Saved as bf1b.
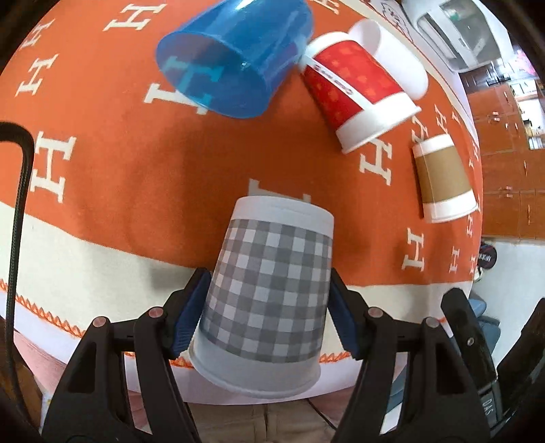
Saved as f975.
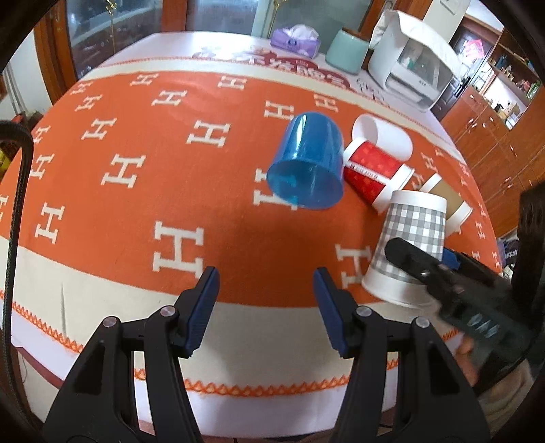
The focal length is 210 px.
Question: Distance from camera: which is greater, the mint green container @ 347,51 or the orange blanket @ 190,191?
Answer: the mint green container

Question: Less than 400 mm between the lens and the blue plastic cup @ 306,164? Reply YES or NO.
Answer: YES

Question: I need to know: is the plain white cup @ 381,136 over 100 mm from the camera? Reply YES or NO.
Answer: YES

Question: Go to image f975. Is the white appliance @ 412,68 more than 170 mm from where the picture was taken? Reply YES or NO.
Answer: YES

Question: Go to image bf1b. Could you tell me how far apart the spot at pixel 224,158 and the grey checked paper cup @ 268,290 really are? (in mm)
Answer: 89 mm

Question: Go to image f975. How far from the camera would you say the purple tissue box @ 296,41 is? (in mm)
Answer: 459 mm

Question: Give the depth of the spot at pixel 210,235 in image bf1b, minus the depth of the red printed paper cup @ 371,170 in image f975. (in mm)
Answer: -82 mm

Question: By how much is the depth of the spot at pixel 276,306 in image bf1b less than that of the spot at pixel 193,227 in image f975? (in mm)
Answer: 109 mm

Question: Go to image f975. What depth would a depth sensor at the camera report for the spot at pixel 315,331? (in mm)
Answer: 164 mm

